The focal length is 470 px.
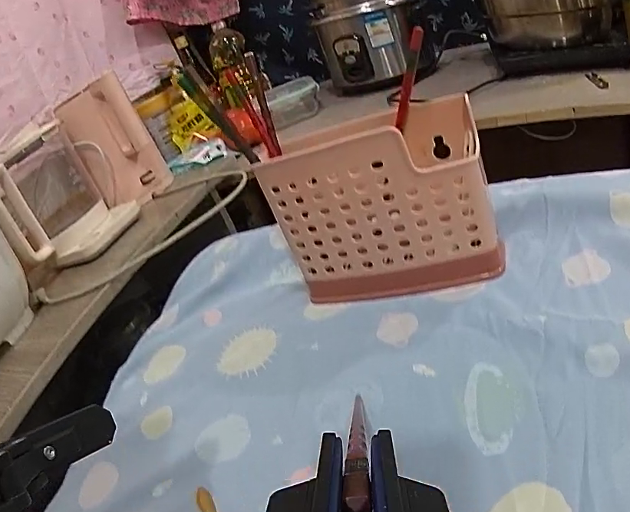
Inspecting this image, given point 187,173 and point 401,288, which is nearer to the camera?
point 401,288

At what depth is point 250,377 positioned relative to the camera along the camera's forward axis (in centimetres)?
39.2

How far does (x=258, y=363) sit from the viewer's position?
15.86 inches

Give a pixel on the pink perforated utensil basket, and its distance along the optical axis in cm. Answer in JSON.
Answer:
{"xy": [382, 215], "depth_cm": 38.0}

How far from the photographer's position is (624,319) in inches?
10.95

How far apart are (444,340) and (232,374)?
18.6 centimetres

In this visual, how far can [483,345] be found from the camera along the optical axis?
318 mm

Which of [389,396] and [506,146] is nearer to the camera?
[389,396]

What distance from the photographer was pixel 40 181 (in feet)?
2.18

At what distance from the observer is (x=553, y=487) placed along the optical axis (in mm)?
209

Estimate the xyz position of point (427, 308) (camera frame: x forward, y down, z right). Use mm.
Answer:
(377, 41, 91)

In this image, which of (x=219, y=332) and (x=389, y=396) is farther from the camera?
(x=219, y=332)

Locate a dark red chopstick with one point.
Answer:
(358, 430)

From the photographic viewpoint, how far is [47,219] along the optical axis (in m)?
0.67

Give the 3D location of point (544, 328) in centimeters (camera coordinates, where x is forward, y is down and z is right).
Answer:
(30.2, 4.7, 16.0)

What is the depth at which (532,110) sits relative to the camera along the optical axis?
2.025 ft

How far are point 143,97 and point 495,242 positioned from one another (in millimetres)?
1099

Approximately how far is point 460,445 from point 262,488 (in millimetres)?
134

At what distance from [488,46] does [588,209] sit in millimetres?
906
